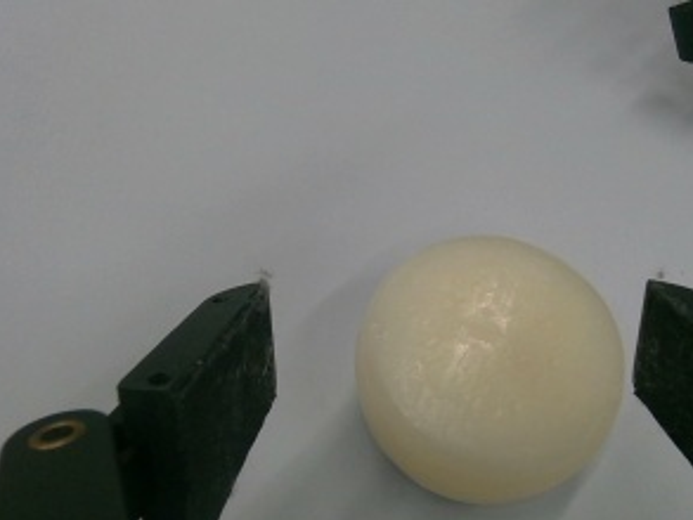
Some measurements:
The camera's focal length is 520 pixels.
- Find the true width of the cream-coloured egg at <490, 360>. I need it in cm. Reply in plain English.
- The span of the cream-coloured egg at <490, 360> from edge to edge is 6.6 cm.
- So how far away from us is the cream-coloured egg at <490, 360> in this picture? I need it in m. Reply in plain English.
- The cream-coloured egg at <490, 360> has a depth from the camera of 0.120 m.
